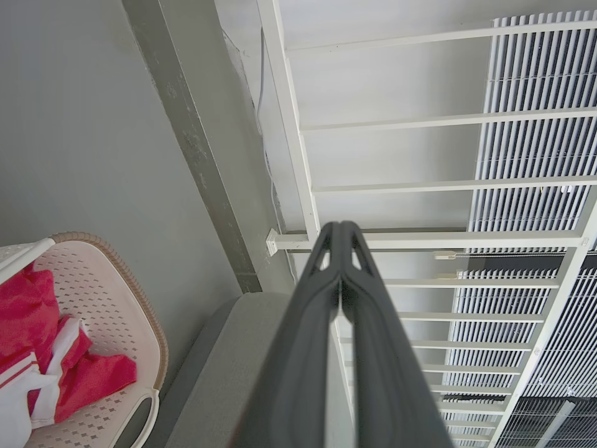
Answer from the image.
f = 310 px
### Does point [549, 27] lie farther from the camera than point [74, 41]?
Yep.

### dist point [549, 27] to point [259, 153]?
81.4 centimeters.

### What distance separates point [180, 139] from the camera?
72.6 centimeters.

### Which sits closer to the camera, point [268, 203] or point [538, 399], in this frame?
Point [268, 203].

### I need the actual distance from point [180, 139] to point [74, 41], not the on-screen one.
26.8 centimeters.

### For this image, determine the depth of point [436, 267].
110.2 centimeters.

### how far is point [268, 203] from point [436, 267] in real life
66.6 centimeters.

